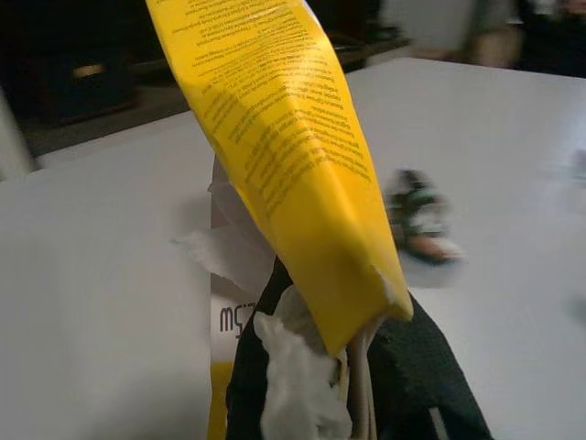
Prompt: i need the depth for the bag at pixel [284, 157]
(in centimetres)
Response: 7.1 centimetres.

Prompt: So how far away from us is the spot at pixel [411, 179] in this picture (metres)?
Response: 0.312 metres.

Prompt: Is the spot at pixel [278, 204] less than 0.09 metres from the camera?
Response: Yep.

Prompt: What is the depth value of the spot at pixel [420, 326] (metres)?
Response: 0.067 metres.

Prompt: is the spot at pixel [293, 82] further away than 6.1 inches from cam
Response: Nope.

